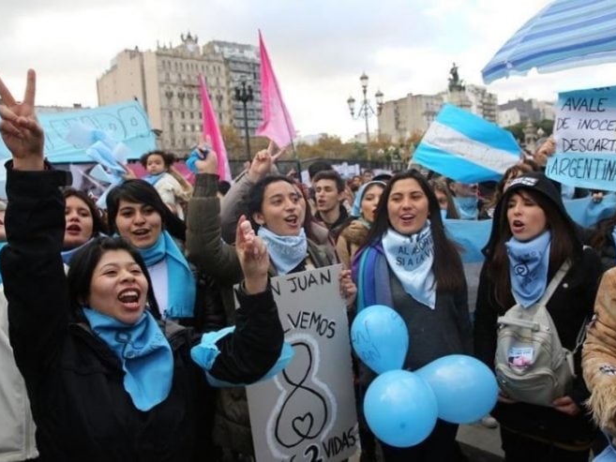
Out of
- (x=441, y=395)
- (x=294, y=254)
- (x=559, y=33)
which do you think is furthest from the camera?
(x=559, y=33)

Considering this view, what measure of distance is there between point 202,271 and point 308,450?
1.00 m

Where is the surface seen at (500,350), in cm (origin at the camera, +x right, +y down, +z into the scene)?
(89, 56, 253)

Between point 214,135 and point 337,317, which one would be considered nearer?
point 337,317

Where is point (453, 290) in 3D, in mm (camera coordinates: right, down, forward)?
(751, 310, 2814)

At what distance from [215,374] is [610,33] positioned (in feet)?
9.85

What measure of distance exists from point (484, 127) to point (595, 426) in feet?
10.2

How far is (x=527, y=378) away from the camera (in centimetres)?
239

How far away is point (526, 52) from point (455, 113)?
1377 millimetres

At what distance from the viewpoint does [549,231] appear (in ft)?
8.63

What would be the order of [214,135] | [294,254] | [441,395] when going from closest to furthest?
[441,395], [294,254], [214,135]

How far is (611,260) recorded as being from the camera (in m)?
3.51

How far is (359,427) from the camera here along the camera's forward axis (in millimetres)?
3439

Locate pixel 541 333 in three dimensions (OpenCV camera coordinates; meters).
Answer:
(1.03, 0.45, 2.39)

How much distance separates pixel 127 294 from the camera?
2.00 m

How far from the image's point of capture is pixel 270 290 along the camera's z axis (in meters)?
1.99

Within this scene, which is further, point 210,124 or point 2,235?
point 210,124

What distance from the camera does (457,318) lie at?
283cm

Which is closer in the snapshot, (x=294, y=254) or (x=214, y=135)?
(x=294, y=254)

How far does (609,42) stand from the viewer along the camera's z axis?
3224 mm

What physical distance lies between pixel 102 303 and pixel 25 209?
50cm

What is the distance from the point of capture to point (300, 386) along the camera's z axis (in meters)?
2.59

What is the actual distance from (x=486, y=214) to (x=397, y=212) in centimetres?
264
